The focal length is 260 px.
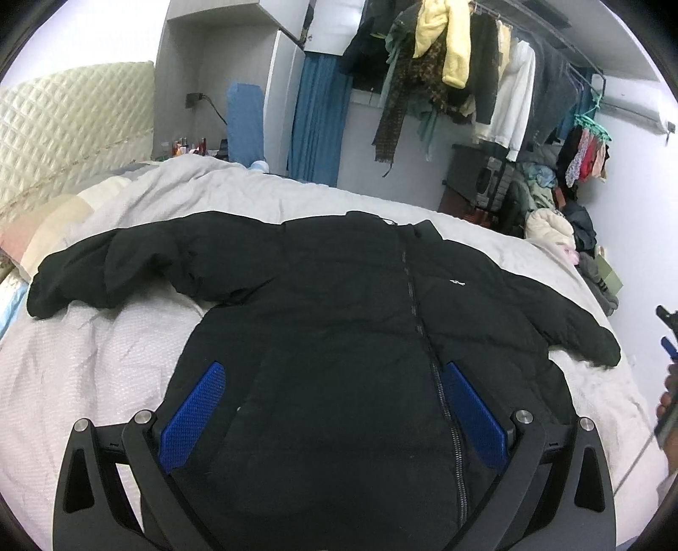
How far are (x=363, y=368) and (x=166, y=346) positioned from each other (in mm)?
251

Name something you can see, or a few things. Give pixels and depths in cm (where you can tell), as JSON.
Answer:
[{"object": "large black zip jacket", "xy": [339, 331], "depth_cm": 33.0}, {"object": "quilted headboard", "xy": [72, 140]}, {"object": "grey bed cover", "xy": [93, 365]}]

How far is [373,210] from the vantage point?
77.1cm

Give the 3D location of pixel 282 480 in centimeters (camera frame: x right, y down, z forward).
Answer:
(-4.3, 16.3, 17.1)

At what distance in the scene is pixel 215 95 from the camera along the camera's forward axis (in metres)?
1.065

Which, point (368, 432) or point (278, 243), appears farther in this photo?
point (278, 243)

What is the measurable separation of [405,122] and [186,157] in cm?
183.0

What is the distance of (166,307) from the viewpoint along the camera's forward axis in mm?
331

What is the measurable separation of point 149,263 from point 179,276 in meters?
0.048

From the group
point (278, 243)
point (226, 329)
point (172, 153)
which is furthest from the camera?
point (172, 153)

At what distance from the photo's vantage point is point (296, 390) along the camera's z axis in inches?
9.92

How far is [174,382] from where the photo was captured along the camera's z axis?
0.741ft

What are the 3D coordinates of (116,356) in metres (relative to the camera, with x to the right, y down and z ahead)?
(-0.283, 0.093, 0.243)

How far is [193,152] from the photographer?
1.121 metres

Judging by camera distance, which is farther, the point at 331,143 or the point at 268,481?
the point at 331,143

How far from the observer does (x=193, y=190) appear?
627 mm

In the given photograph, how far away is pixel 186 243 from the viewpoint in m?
0.346

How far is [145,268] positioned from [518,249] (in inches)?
42.34
